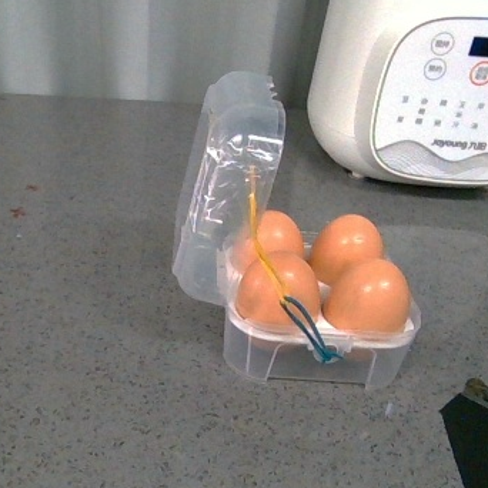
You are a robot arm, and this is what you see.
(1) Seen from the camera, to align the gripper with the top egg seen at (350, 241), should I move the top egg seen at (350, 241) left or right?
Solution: left
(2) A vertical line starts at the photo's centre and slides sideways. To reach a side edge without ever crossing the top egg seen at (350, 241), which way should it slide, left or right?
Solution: left
